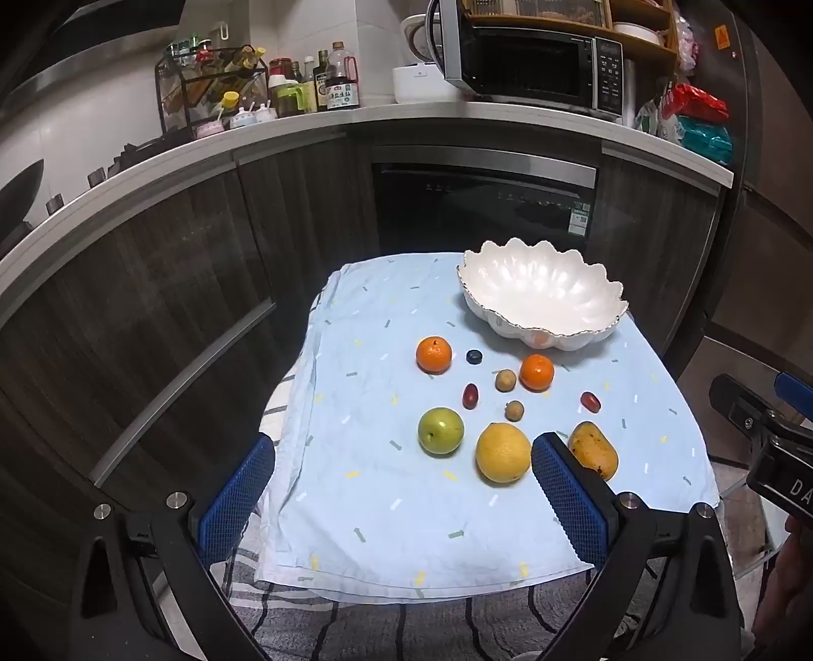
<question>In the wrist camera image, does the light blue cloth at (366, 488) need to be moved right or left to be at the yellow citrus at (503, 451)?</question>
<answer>right</answer>
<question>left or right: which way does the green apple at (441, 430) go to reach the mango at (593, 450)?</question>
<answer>right</answer>
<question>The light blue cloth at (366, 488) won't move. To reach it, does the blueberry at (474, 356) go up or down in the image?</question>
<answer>down</answer>
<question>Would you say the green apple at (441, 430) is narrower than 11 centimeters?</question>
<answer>Yes</answer>
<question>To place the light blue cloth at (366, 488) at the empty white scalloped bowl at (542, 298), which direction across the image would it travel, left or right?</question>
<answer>right</answer>
